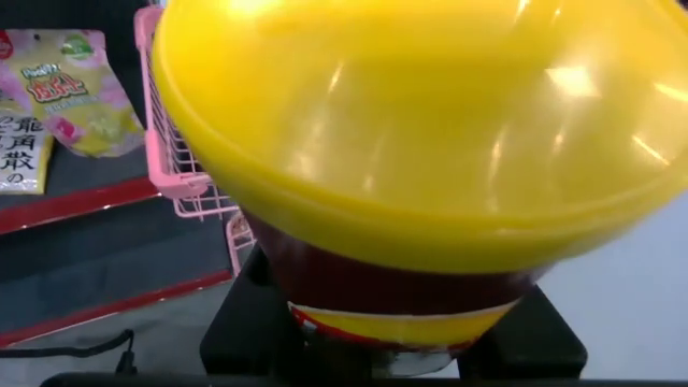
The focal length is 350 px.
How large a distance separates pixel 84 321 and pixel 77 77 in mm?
656

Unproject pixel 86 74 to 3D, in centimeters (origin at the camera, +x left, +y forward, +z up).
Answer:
(35.6, 49.6, 16.8)

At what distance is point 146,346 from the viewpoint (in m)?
0.950

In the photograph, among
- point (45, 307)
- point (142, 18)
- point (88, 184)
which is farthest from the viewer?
point (45, 307)

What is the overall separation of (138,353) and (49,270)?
30.5 centimetres

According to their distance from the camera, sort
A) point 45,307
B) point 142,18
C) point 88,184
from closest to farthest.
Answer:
point 142,18
point 88,184
point 45,307

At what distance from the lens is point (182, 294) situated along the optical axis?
915 millimetres

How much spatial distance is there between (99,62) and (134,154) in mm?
168

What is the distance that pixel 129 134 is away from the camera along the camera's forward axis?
59.3 centimetres

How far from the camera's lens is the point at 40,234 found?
91.4 cm

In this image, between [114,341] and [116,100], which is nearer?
[116,100]

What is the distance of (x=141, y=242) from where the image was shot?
0.936m

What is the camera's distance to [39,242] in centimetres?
91.0

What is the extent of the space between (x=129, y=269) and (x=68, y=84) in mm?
552

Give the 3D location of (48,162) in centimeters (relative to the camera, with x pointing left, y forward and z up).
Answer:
(48.6, 59.0, 5.2)

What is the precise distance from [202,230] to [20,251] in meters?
0.441

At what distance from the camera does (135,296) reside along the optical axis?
0.879m

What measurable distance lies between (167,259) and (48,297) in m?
0.276

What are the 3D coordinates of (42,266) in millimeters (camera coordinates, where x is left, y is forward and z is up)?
(749, 890, -181)

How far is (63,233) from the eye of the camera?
923 millimetres

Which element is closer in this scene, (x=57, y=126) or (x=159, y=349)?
(x=57, y=126)

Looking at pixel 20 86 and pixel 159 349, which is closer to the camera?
pixel 20 86

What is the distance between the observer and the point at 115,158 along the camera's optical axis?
604mm
